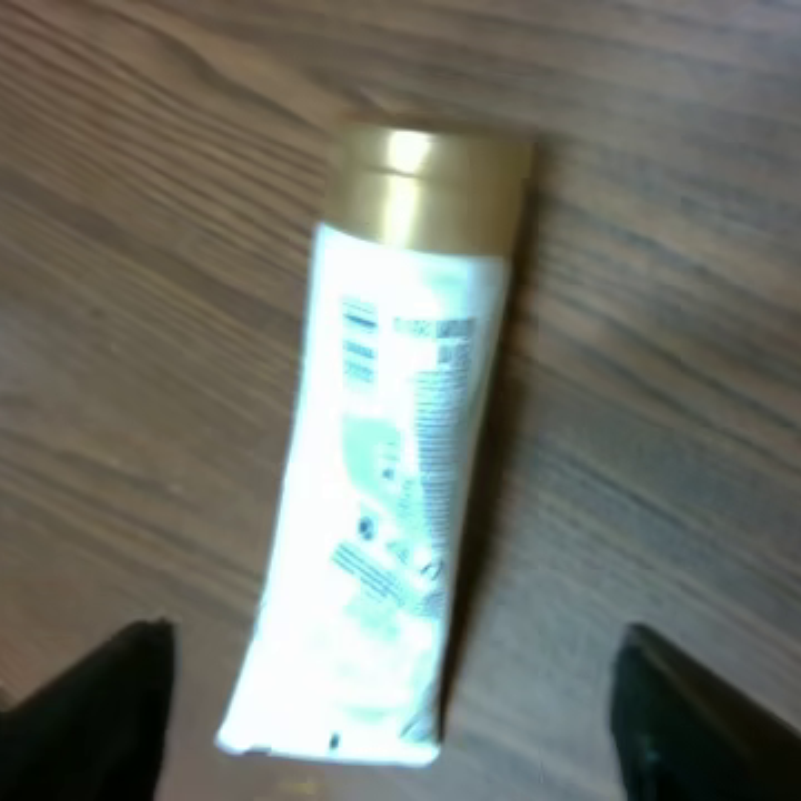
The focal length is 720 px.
how to center the jaws on the tube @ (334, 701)? left or right, up or down, how much
Give it in mm. Answer: left by 17, down by 107
How far forward must the end effector still travel before its fingertips draw level with the tube? Give it in mm. Just the number. Answer: 91
